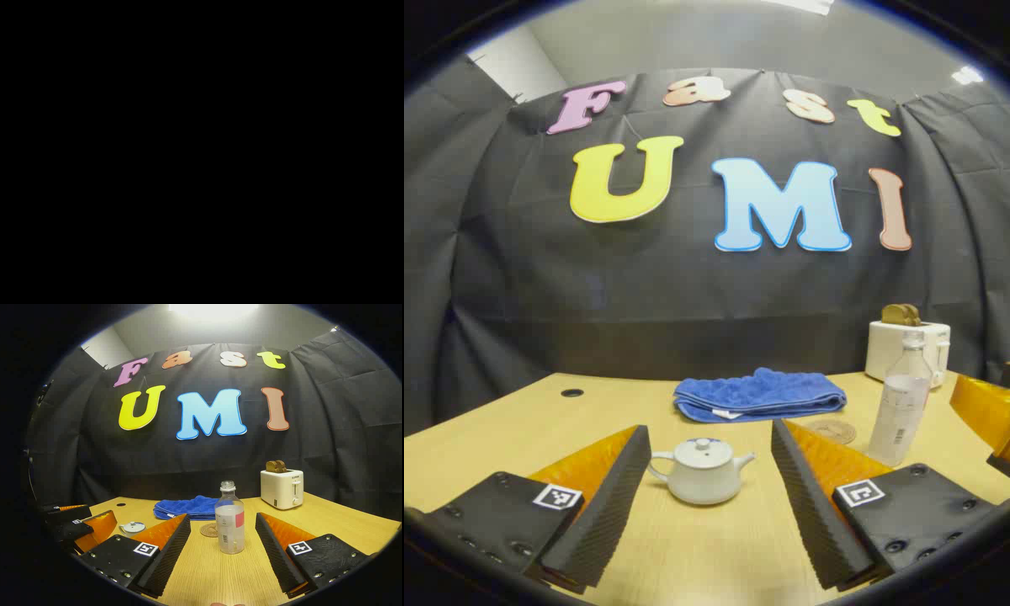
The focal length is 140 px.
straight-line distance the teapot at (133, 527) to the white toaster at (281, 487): 493 mm
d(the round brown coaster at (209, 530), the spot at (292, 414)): 769 mm
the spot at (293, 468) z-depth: 582 mm
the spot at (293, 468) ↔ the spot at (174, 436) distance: 670 mm
